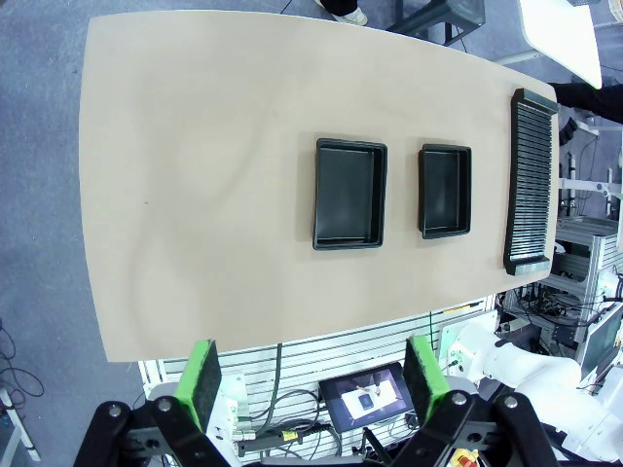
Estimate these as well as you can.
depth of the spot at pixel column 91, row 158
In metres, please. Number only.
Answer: 0.464
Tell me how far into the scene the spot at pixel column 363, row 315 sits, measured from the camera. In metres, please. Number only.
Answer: 0.694
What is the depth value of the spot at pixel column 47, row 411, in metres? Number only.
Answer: 1.245
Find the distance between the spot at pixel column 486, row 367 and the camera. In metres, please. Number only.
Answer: 0.873
